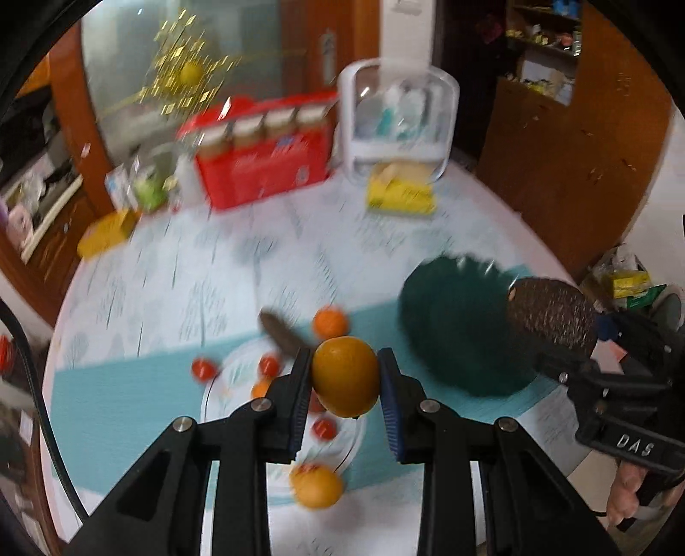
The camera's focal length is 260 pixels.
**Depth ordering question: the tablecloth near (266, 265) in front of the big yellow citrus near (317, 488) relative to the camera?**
No.

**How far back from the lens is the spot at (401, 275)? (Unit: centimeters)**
41.4 centimeters.

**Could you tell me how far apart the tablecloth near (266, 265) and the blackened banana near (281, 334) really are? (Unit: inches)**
6.2 inches.

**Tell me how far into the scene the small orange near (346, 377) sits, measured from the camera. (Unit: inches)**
4.0 inches.

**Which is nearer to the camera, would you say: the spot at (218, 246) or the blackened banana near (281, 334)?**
The blackened banana near (281, 334).

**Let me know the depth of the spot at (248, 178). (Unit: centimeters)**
48.9 centimeters.

